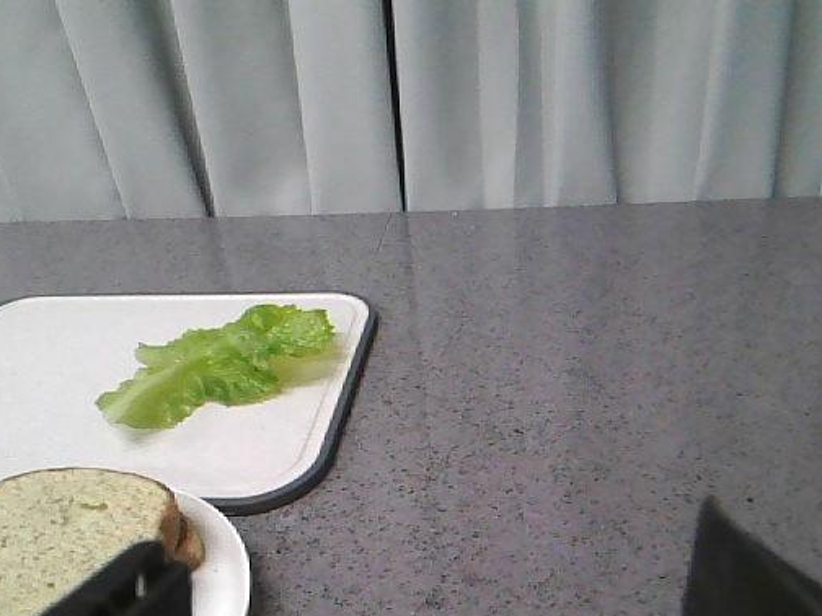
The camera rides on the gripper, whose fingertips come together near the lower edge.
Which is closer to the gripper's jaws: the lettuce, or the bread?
bread
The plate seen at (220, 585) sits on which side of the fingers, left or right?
left
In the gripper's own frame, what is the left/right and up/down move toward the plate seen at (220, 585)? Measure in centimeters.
left 9.3 and down 14.7
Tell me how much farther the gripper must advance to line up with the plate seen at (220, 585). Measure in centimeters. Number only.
20.8
